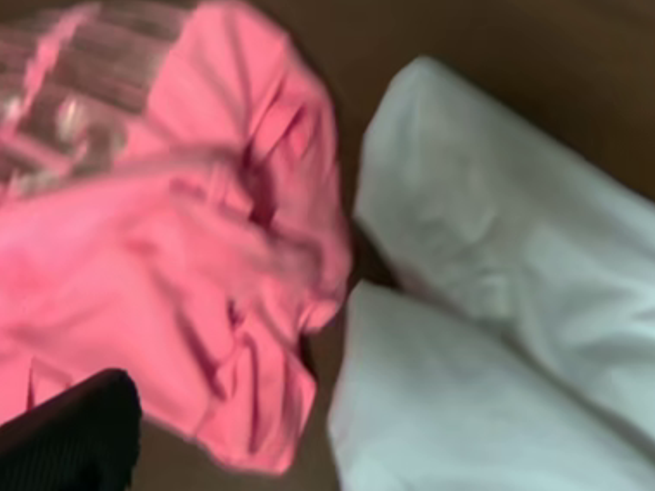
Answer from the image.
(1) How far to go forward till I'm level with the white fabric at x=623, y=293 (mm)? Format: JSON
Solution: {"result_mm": 171}
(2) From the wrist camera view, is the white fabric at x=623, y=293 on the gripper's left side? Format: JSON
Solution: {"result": false}
